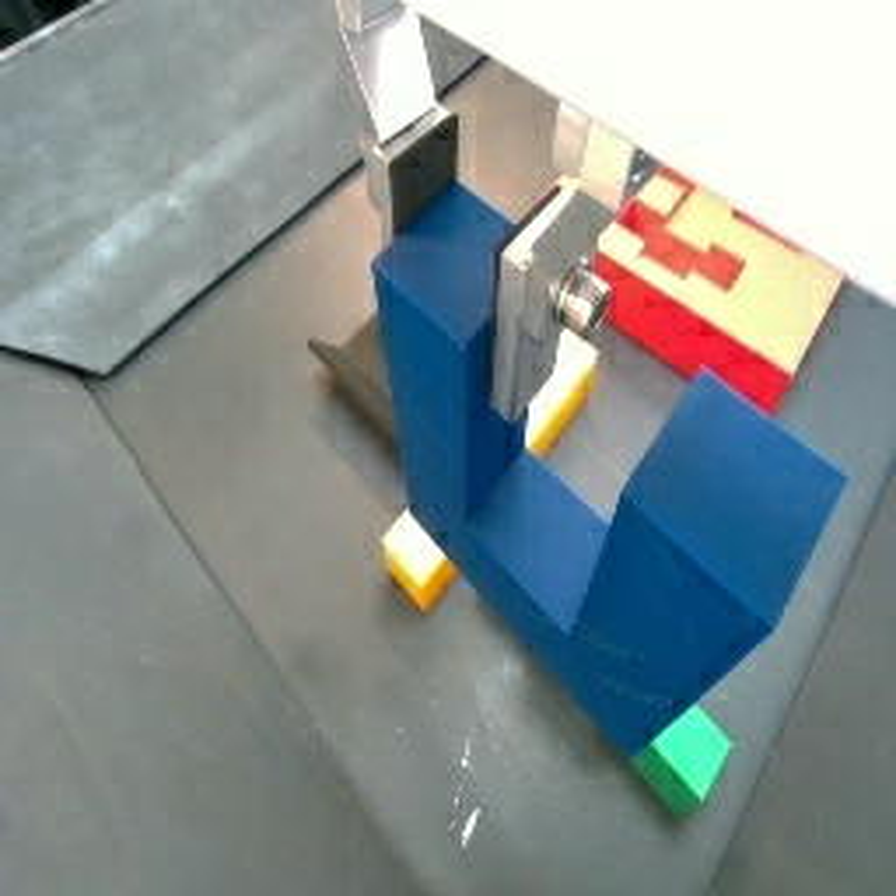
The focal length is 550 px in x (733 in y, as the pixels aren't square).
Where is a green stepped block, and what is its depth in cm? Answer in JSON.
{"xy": [684, 764], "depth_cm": 29.6}
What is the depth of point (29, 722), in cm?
27.1
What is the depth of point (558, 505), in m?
0.175
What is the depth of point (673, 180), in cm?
49.4
